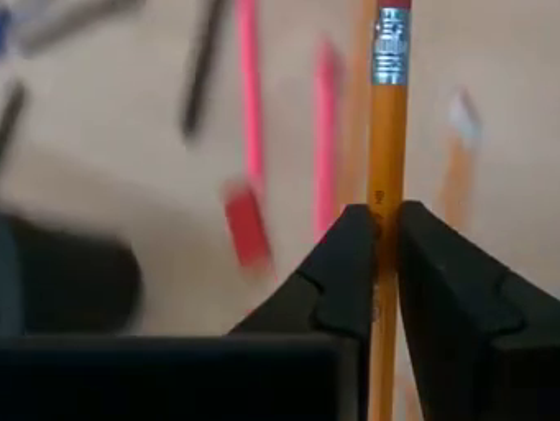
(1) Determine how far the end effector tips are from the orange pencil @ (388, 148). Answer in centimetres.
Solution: roughly 2 centimetres
